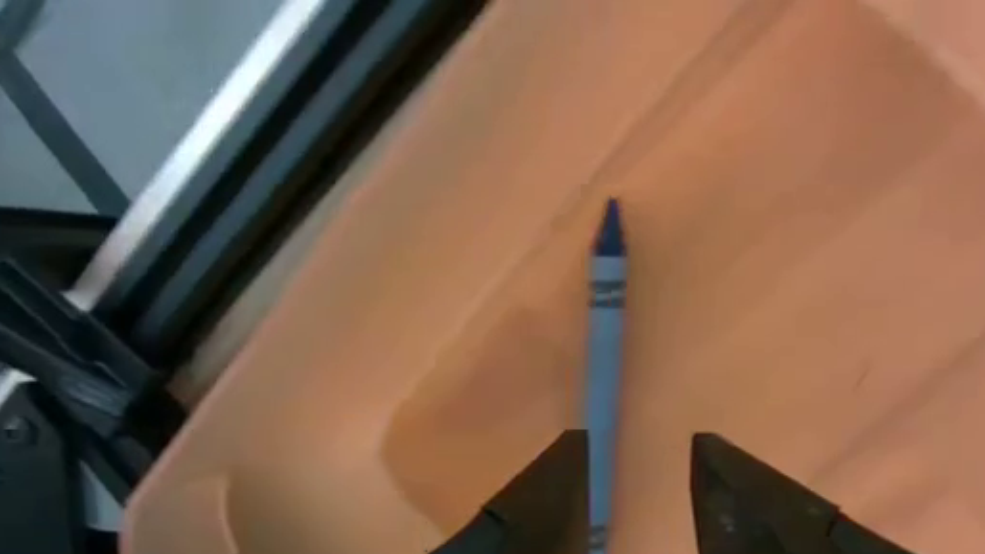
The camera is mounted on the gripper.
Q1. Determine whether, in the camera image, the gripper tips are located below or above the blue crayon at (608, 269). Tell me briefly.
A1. The gripper tips appear below the blue crayon at (608, 269) in the camera image.

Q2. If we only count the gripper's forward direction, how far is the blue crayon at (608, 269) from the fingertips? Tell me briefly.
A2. 1.8 in in the pointing direction.

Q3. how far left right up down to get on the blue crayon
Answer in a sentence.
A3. 0.2 in left and 0.9 in up should do it.

